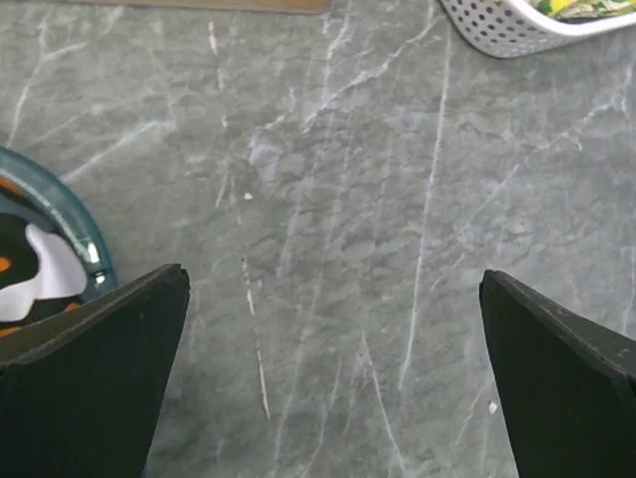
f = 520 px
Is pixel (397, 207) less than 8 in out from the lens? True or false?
False
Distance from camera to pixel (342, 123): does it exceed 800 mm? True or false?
False
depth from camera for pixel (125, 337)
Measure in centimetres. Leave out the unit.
11.3
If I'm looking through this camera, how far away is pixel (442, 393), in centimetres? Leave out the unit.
38.5
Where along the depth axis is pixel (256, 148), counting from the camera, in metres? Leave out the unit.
0.375
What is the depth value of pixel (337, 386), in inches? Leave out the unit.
14.2
